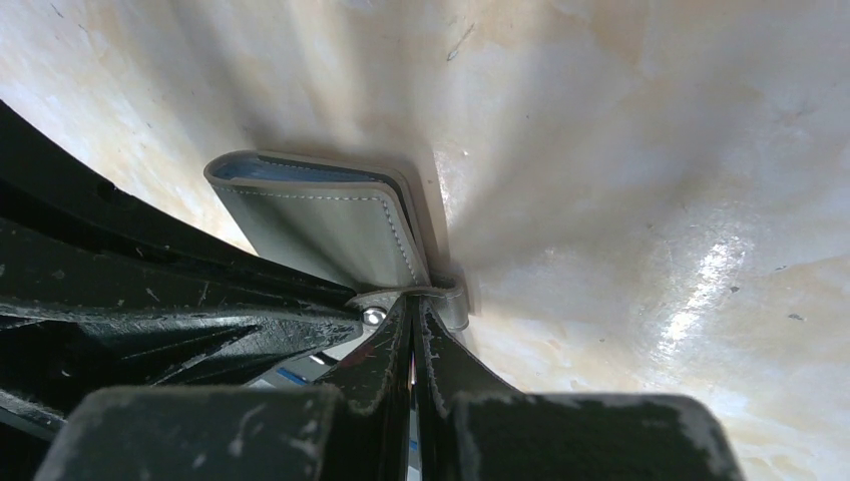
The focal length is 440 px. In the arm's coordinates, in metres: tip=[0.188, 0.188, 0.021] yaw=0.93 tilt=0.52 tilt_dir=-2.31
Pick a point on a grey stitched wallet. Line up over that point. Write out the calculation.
Grey stitched wallet: at (323, 214)
Going straight down, the gripper lands at: (429, 280)
Offset right in the image ~ -0.031 m
Offset up in the image ~ 0.029 m
Image right, in the arm's axes = (cos(yaw), sin(yaw)) = (cos(0.93), sin(0.93)) = (0.598, 0.802)
Image up, in the arm's axes = (-sin(yaw), cos(yaw)) = (-0.802, 0.598)
Move = offset right * image right + offset up * image up = -0.031 * (0.598, 0.802) + 0.029 * (-0.802, 0.598) = (-0.042, -0.008) m
Goal = tip + move = (0.188, 0.188) + (-0.042, -0.008) = (0.146, 0.180) m
Distance to move = sqrt((-0.042)**2 + (-0.008)**2) = 0.043 m
Lined up before moving (within 0.02 m)? 0.043 >= 0.02, so no
